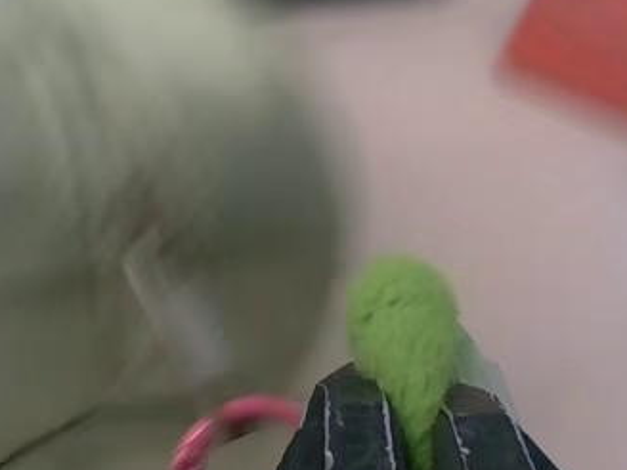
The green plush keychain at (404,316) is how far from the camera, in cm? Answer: 8.6
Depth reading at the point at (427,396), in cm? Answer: 8.0
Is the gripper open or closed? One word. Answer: Closed
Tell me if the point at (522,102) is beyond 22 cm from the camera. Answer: yes
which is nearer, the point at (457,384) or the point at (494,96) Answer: point at (457,384)
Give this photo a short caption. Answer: Gripper holding a fuzzy green object
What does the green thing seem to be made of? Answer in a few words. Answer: Soft, fuzzy fabric
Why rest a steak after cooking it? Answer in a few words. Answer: So it keeps its juices
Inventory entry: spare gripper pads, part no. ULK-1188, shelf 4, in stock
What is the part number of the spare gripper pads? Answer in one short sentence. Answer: The part number is ULK-1188.
